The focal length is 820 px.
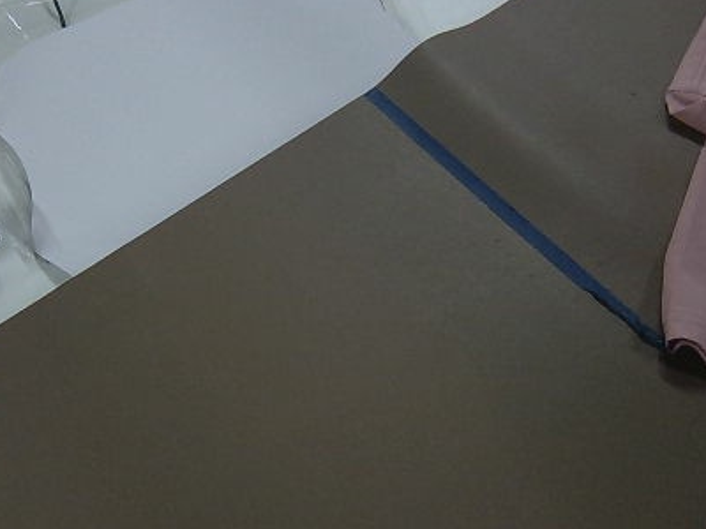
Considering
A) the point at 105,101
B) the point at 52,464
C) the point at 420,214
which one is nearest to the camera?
the point at 52,464

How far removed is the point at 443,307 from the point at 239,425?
130mm

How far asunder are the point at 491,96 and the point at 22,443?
353 millimetres

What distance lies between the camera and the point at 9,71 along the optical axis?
73.1 cm

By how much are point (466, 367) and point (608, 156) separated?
0.17 meters

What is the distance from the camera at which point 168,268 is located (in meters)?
0.49

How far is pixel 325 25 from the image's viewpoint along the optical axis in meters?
0.72

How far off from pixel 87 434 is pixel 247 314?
0.358 feet

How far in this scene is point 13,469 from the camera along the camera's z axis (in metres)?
0.43

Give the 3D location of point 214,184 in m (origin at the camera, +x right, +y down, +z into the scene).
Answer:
(-0.109, -0.063, 0.642)

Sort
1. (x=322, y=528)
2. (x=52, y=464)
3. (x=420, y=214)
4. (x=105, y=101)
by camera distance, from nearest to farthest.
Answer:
1. (x=322, y=528)
2. (x=52, y=464)
3. (x=420, y=214)
4. (x=105, y=101)

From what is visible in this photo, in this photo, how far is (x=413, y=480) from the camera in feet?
1.34

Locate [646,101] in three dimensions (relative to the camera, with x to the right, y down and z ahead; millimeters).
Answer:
(183, -102, 524)

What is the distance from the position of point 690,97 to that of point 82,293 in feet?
1.28

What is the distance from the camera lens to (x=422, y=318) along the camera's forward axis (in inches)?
17.94

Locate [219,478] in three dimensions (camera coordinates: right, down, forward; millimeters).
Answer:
(-68, 110, 416)

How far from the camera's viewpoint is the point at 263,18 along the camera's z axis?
733 millimetres

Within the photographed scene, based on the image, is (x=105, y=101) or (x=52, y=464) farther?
(x=105, y=101)

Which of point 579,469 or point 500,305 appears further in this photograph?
point 500,305

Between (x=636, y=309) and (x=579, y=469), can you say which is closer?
(x=579, y=469)

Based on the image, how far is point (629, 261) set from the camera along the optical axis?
0.46m

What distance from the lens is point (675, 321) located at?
0.43 metres

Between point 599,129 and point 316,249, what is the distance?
0.624 feet
